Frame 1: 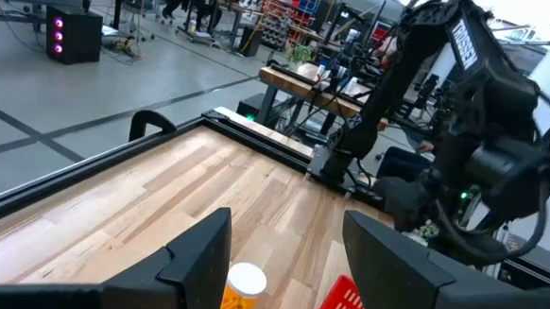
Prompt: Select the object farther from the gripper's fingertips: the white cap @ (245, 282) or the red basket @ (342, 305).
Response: the red basket

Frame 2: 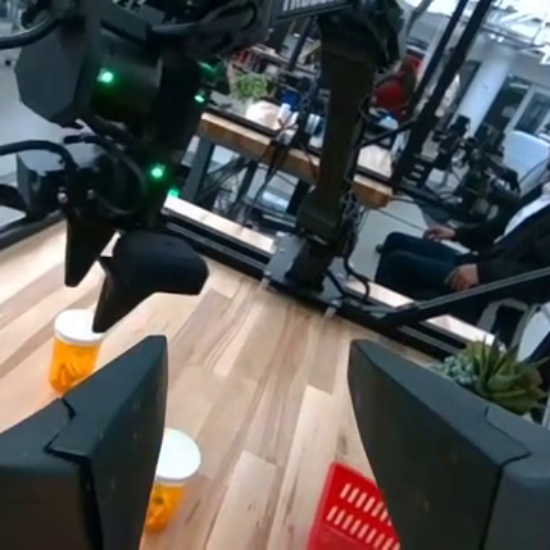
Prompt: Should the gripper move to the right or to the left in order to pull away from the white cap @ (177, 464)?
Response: right

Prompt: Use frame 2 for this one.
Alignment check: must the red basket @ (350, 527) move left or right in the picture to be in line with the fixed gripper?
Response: left

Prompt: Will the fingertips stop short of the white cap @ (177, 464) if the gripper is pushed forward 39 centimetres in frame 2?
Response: nope

